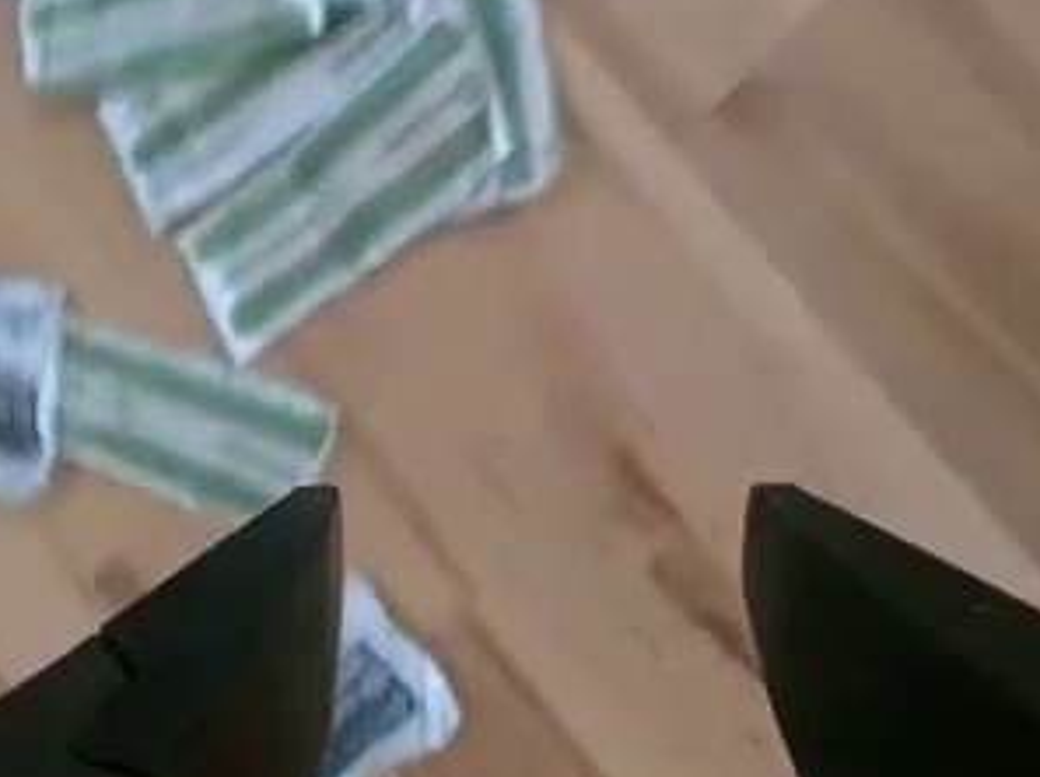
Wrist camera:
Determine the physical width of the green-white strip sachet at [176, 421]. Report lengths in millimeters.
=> 34
